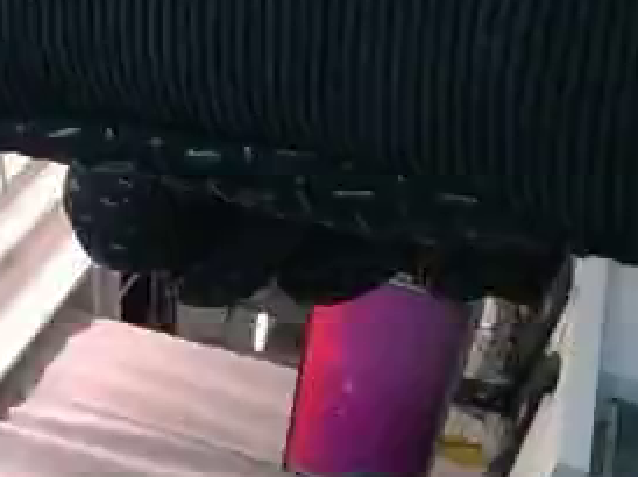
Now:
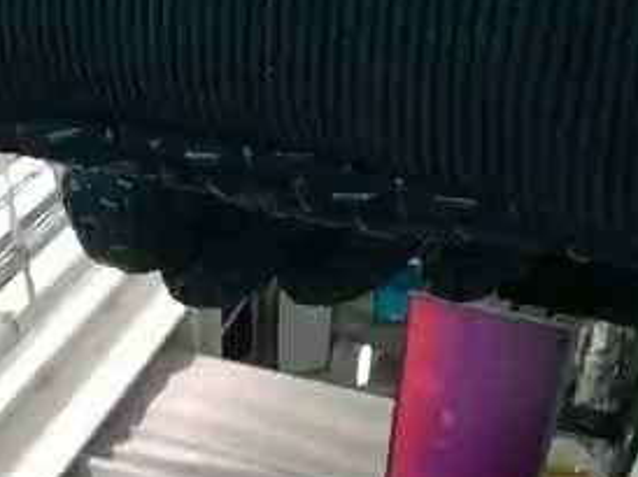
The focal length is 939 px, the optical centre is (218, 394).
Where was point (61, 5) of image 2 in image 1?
on the gripper
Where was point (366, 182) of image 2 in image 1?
on the gripper
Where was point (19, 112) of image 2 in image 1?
on the gripper
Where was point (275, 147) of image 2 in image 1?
on the gripper
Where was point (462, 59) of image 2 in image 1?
on the gripper
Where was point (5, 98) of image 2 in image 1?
on the gripper
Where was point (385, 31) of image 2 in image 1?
on the gripper
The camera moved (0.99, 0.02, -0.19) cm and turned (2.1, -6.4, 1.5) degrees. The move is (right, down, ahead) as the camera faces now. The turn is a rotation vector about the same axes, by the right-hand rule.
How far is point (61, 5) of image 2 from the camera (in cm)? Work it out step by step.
Same point in image 1: it moves with the camera, so can't triangulate
Estimated depth ≈ 7.2 cm
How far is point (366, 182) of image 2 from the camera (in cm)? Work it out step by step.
Same point in image 1: it moves with the camera, so can't triangulate
Estimated depth ≈ 7.0 cm
